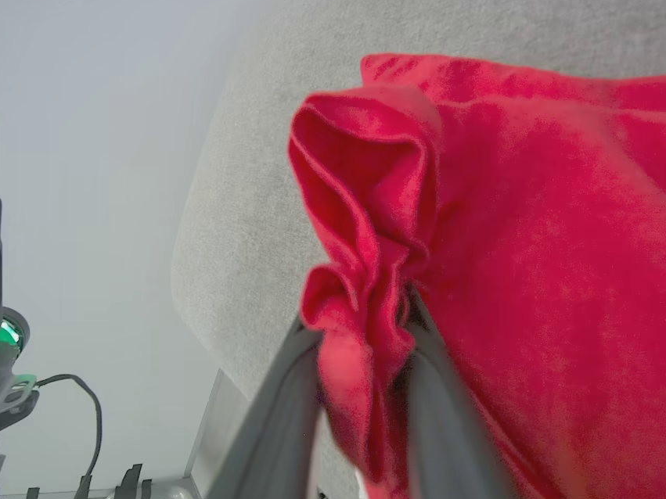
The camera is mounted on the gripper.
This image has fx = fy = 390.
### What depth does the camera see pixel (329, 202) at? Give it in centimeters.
9.1 cm

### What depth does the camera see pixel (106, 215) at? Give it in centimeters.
64.5 cm

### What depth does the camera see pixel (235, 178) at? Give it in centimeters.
36.2 cm

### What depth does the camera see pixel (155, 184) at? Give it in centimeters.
65.0 cm

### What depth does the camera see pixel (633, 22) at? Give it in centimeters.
11.7 cm

